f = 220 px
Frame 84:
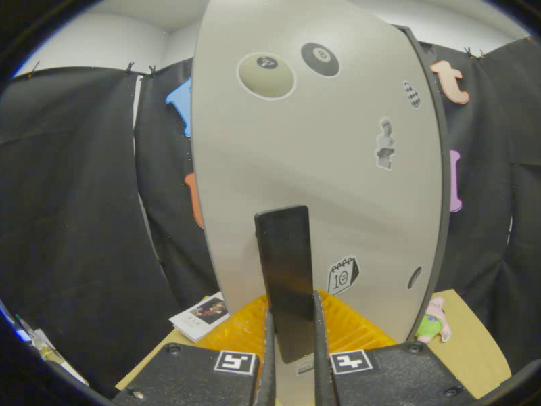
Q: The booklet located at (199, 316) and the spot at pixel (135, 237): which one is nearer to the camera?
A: the booklet located at (199, 316)
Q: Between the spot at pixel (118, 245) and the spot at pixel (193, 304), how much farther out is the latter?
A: roughly 0.187 metres
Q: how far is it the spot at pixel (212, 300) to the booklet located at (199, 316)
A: roughly 0.107 metres
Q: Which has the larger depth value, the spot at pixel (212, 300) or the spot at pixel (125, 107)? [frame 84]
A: the spot at pixel (125, 107)
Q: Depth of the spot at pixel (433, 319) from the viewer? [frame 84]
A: roughly 0.448 metres
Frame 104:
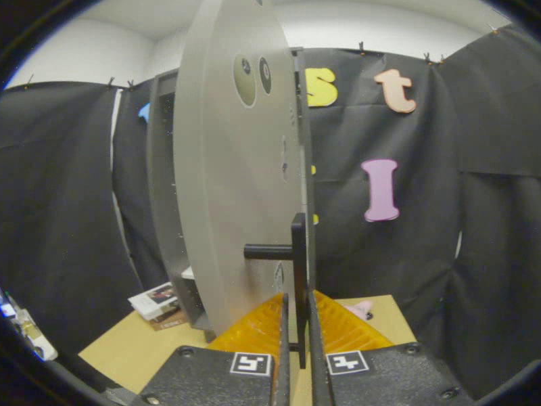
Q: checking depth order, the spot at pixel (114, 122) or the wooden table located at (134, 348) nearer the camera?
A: the wooden table located at (134, 348)
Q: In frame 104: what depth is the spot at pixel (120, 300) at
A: roughly 0.937 metres
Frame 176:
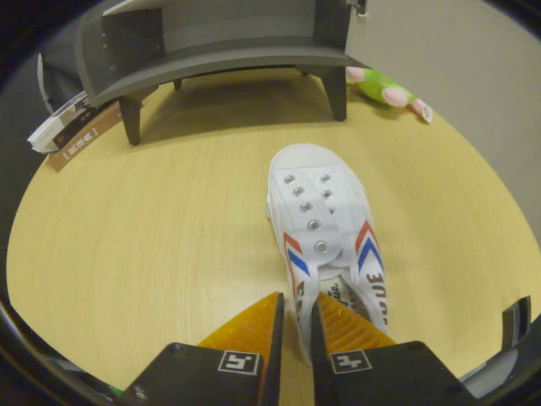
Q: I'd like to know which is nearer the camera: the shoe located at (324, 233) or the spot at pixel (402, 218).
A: the shoe located at (324, 233)
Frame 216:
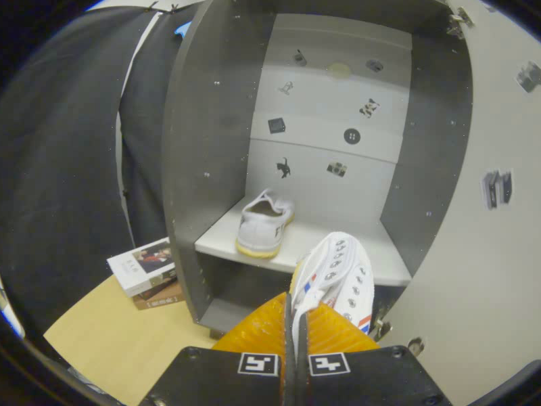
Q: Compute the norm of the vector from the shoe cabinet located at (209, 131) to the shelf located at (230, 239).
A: roughly 0.203 metres
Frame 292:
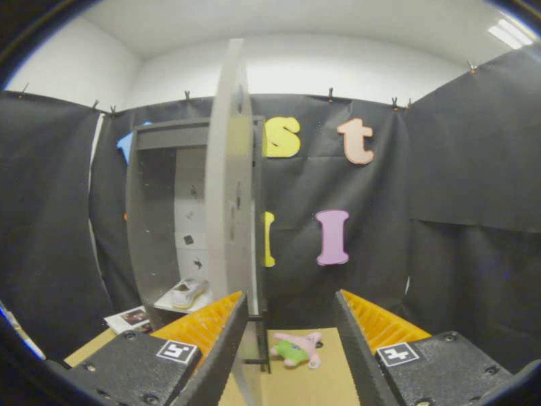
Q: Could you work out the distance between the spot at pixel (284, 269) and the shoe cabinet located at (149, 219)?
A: roughly 0.691 metres
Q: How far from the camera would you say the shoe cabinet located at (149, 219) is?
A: roughly 0.653 metres
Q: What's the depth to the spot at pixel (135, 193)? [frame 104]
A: roughly 1.055 metres
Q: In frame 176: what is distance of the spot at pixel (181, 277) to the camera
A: roughly 0.181 metres
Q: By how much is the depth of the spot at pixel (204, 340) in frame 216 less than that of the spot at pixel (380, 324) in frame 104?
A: 0.200 metres
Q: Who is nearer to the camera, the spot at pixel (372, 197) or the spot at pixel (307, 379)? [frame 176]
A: the spot at pixel (307, 379)
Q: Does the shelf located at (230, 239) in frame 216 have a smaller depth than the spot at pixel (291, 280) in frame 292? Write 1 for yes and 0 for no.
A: 1
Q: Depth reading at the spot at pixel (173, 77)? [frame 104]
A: roughly 0.466 metres
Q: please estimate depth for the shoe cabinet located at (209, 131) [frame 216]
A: roughly 0.331 metres
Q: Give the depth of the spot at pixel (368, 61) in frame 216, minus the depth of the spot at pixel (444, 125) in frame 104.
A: -0.399 metres
